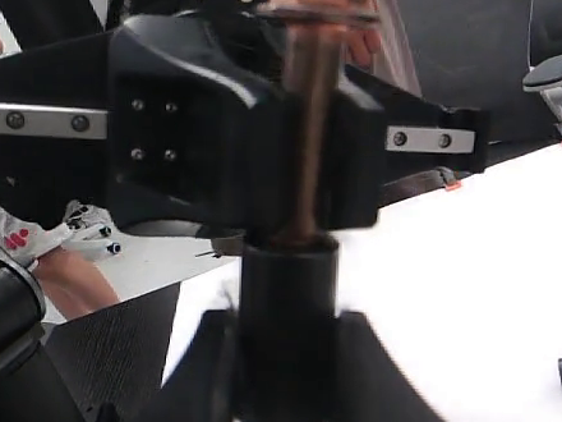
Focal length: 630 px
the sleeve at <285, 325> vs the spot at pixel <150, 246> nearer camera ... The sleeve at <285, 325>
